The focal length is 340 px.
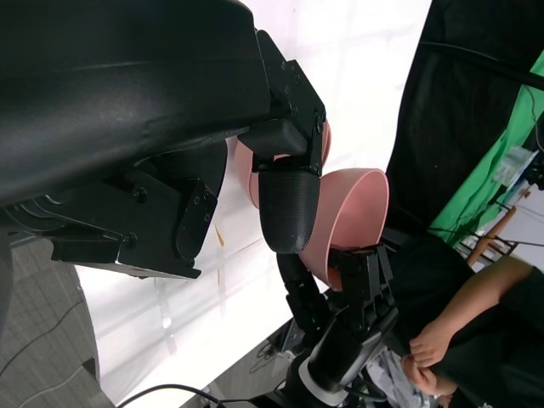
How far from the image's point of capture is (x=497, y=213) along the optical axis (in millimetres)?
1394

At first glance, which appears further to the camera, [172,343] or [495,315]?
[495,315]

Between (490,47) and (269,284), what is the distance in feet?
2.245

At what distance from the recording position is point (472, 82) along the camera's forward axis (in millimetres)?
766

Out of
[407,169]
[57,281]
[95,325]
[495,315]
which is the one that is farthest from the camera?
[57,281]

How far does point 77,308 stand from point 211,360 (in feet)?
2.786

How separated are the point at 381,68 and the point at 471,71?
1.410ft

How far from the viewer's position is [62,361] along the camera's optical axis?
1.313 meters

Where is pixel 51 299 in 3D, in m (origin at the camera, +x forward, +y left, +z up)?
(1.127, 0.761, -0.323)

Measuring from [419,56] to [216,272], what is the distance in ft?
2.368

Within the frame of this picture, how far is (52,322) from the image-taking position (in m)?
1.180

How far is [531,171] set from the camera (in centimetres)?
119.8

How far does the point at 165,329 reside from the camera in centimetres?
47.1

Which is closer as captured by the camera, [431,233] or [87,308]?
[87,308]

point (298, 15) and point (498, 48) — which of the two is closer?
point (298, 15)

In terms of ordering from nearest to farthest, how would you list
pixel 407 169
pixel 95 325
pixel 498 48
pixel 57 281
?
1. pixel 95 325
2. pixel 498 48
3. pixel 407 169
4. pixel 57 281

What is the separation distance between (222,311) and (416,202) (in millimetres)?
705

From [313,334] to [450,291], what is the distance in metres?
0.731

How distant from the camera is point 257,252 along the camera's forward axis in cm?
52.7

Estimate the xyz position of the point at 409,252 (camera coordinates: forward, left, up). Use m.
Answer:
(0.955, -0.377, -0.139)

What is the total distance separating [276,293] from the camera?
664 millimetres

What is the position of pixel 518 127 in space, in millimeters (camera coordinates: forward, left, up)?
(790, -574, 183)

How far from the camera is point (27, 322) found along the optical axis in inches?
43.79
